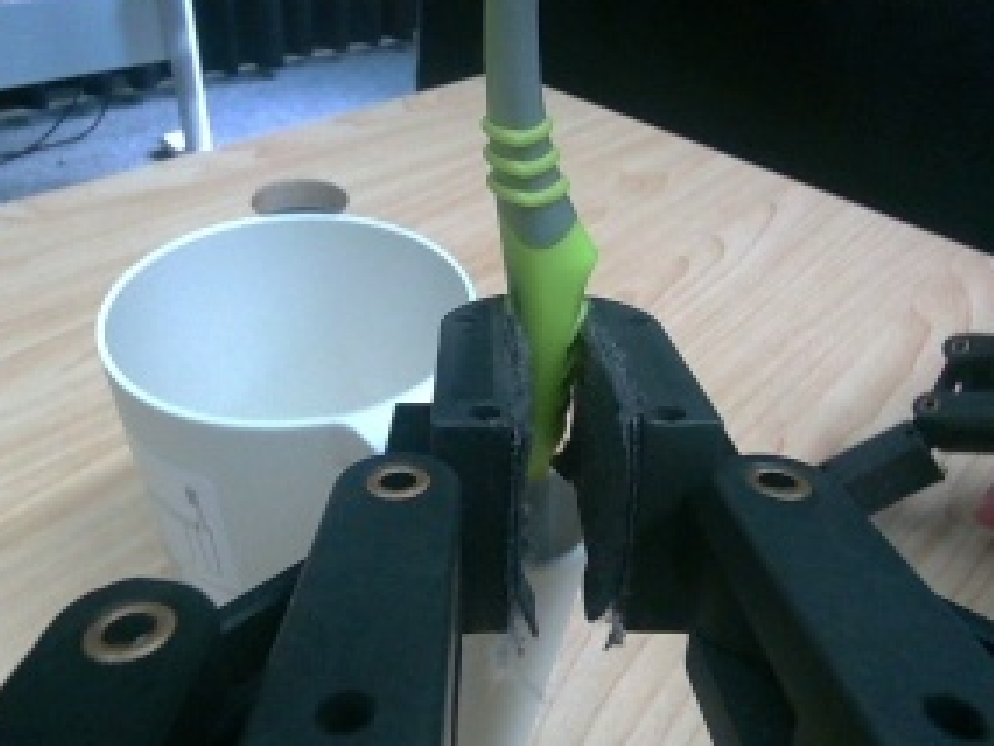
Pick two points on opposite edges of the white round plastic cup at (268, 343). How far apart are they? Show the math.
Actual size ≈ 7.7 cm
Edges: (150, 493), (366, 221)
Size in pixels = √((366 - 150)² + (493 - 221)²) = 347 px
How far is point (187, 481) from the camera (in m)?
0.139
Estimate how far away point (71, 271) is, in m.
0.332
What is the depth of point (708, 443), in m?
0.077
